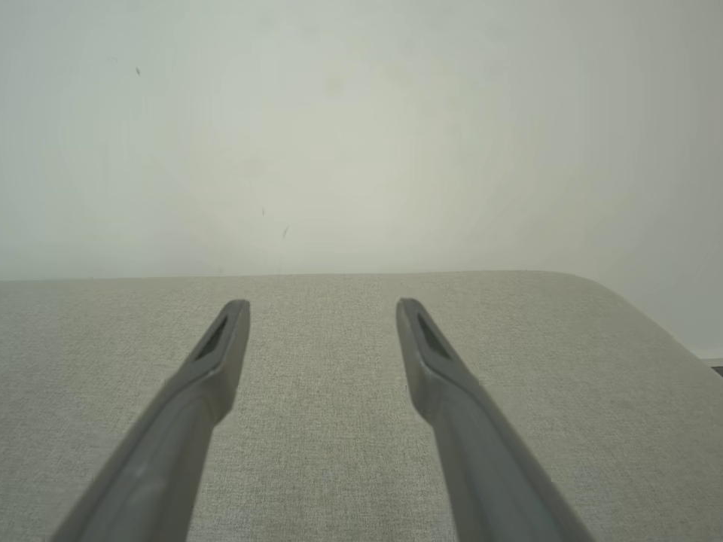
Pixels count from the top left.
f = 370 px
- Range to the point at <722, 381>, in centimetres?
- 33.5 centimetres
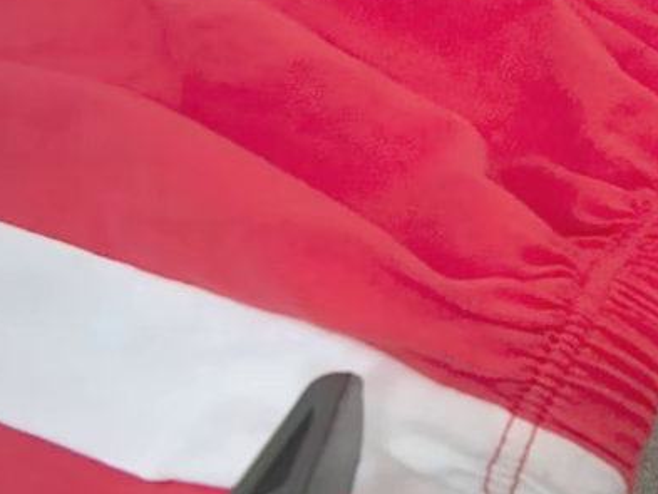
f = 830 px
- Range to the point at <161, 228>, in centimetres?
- 16.7 centimetres
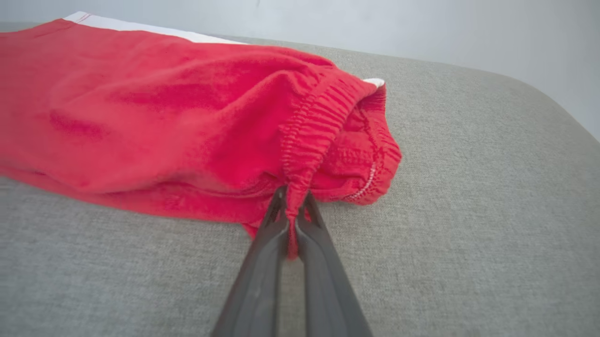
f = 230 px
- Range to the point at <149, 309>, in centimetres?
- 8.4 centimetres
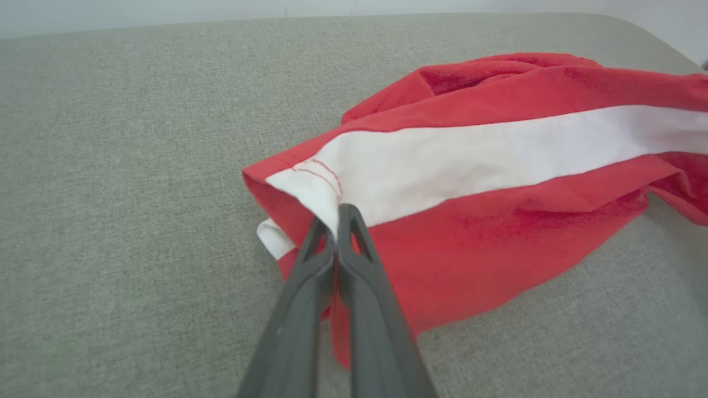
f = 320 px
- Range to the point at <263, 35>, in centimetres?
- 26.6 centimetres
